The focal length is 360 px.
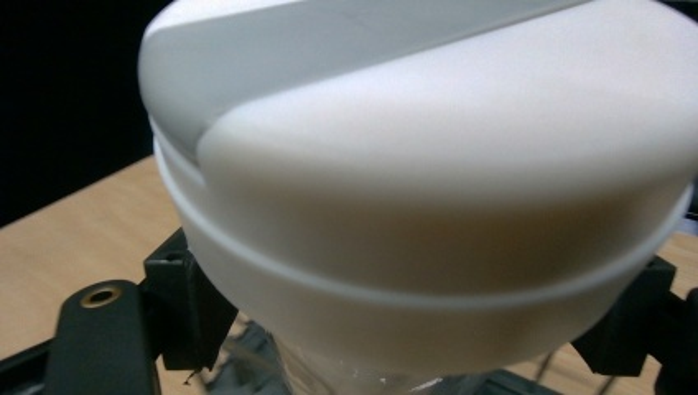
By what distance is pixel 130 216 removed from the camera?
0.411 metres

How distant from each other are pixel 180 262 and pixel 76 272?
0.360 metres

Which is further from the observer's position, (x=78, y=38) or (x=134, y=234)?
(x=78, y=38)

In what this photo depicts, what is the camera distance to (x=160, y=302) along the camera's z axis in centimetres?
7.1

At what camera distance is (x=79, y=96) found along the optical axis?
0.620m

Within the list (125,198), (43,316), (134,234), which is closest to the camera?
(43,316)

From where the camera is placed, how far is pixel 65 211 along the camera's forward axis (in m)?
0.423

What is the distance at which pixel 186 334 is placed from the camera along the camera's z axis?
72mm

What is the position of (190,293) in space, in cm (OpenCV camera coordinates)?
(-3.1, 1.9, 7.0)

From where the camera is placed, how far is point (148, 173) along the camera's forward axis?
0.490 m

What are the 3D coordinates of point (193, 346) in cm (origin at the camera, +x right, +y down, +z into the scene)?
(-3.2, 3.1, 7.3)

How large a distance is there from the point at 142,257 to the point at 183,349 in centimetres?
33.1

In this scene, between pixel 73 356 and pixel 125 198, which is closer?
pixel 73 356

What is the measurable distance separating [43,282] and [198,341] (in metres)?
0.369

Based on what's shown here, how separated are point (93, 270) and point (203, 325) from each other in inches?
13.66

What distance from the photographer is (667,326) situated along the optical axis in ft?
0.221

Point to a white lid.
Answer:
(428, 165)

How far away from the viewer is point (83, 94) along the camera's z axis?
24.55 inches
